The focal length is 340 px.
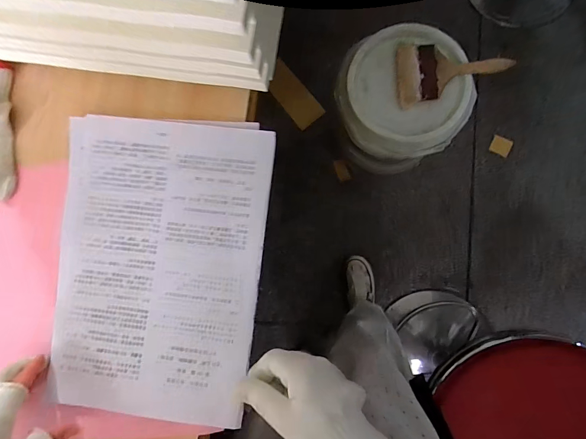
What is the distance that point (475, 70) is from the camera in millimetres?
683

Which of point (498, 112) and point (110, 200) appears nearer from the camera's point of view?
point (110, 200)

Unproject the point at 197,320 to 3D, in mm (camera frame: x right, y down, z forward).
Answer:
(-96, 102, 348)

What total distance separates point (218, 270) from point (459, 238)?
101.3cm

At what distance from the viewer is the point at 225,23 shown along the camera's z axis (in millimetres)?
247

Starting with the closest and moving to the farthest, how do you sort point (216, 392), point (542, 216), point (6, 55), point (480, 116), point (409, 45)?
point (216, 392) < point (6, 55) < point (409, 45) < point (542, 216) < point (480, 116)

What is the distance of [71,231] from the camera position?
36.6 cm

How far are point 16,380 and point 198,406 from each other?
17.5 cm

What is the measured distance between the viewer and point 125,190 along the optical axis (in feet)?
1.201

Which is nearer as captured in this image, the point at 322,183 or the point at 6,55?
the point at 6,55

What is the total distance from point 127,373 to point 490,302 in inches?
47.46

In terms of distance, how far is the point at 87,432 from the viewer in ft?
1.181

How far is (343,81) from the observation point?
2.363 ft

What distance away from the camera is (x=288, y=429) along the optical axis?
11.49 inches

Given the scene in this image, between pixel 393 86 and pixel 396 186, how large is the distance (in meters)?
0.506

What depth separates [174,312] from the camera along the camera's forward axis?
350mm

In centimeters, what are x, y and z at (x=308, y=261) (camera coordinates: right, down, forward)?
(5.2, 13.7, 113.3)

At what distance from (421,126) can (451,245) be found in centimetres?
58.5

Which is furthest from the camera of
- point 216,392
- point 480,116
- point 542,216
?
point 480,116

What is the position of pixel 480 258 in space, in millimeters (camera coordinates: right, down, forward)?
(660, 139, 1215)

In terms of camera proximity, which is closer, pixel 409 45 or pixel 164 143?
pixel 164 143

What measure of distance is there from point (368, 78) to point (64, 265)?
62.5cm

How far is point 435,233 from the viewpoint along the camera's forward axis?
1157 mm
